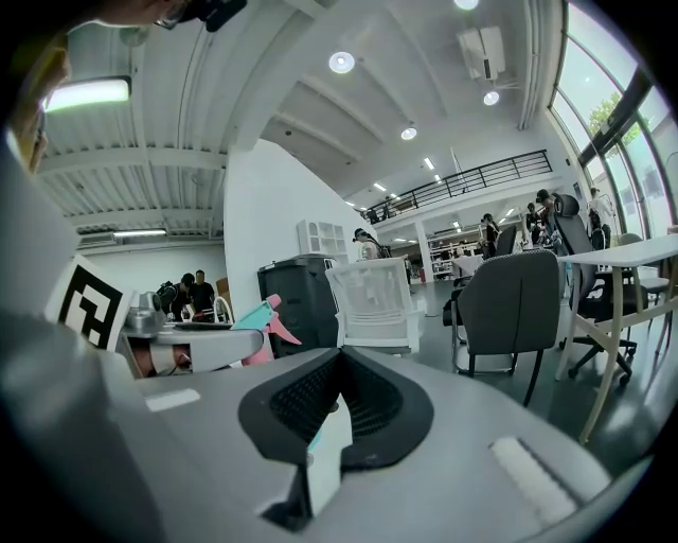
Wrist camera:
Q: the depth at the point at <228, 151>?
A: Approximately 1.34 m.
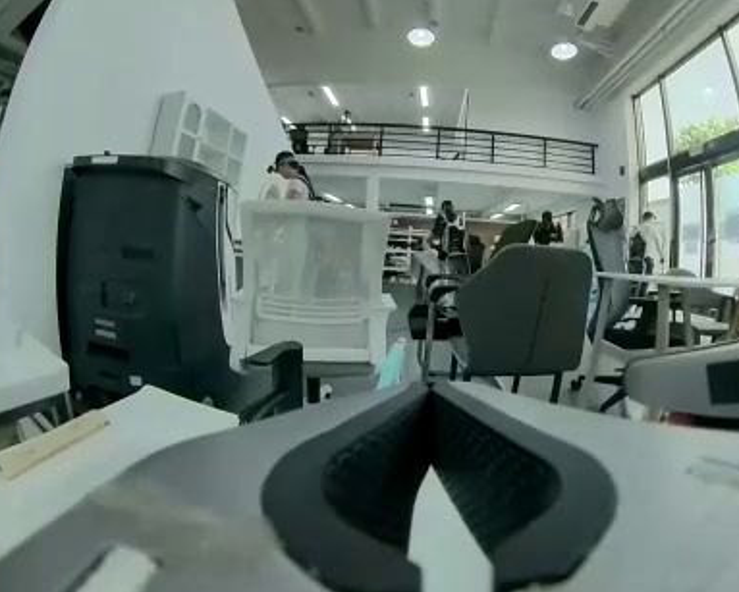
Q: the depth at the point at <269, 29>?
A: Approximately 4.71 m.
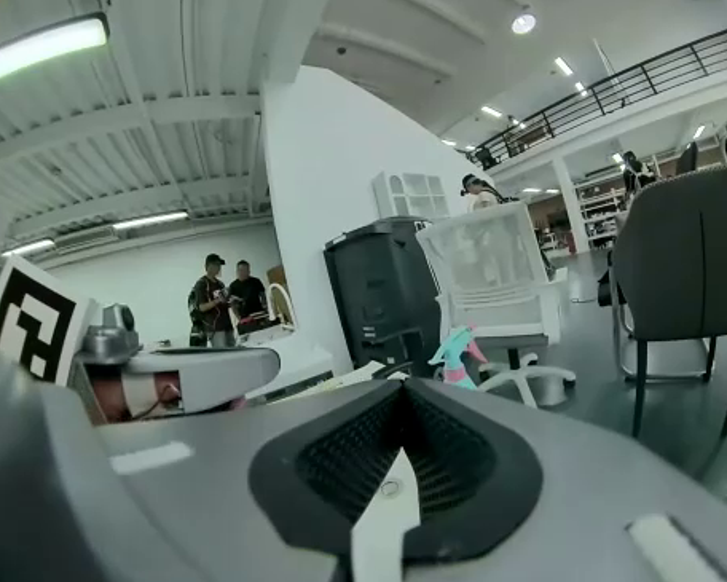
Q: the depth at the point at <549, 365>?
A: Approximately 1.09 m.
